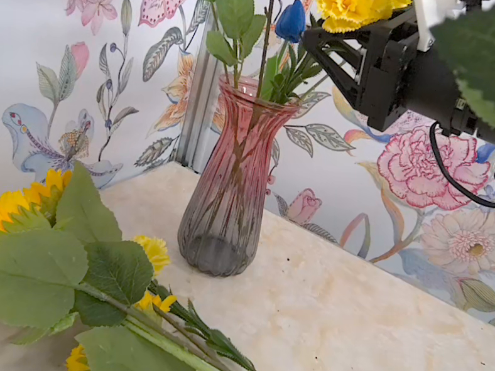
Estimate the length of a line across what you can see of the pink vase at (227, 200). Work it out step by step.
True size ≈ 20.9 cm
Edges: (206, 273), (257, 98)
Size in the image = √((257 - 206)² + (273 - 98)²) = 182 px
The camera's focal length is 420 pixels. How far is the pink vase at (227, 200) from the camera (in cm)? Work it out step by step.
Distance from the camera = focal length × true size / size in the image = 420 × 20.9 / 182 = 48.2 cm
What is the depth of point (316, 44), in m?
0.343
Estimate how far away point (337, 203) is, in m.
0.756
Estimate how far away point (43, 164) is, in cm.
52.9
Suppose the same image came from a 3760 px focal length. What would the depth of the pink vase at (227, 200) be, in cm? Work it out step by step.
Distance from the camera = focal length × true size / size in the image = 3760 × 20.9 / 182 = 431.8 cm
